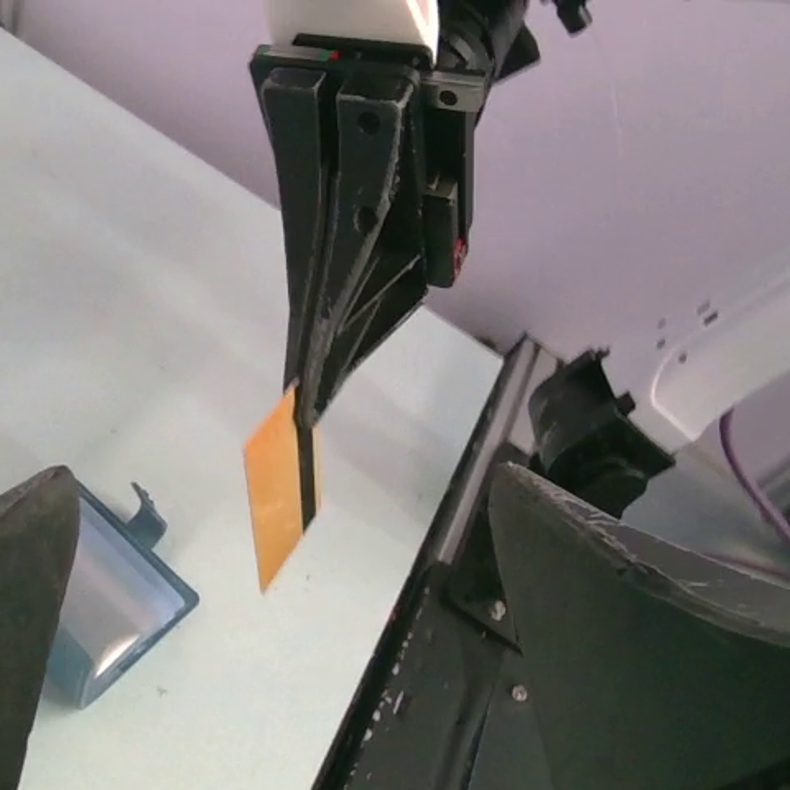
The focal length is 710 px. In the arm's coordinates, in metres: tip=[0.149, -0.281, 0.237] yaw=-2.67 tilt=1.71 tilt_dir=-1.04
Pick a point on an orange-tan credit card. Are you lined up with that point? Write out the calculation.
Orange-tan credit card: at (280, 448)
Where the gripper would land, going straight down: below the picture
Gap right in the picture: about 0.028 m
Gap up in the picture: about 0.084 m
Picture right, in the arm's axes = (cos(yaw), sin(yaw)) = (cos(-2.67), sin(-2.67)) = (-0.891, -0.454)
Picture up, in the arm's axes = (-sin(yaw), cos(yaw)) = (0.454, -0.891)
Move = gap right * picture right + gap up * picture up = 0.028 * (-0.891, -0.454) + 0.084 * (0.454, -0.891) = (0.013, -0.088) m
Target = tip + move = (0.149, -0.281) + (0.013, -0.088) = (0.162, -0.369) m
Length of the move = sqrt(0.013^2 + (-0.088)^2) = 0.089 m
Lined up (within 0.02 m)? 0.089 >= 0.02, so no
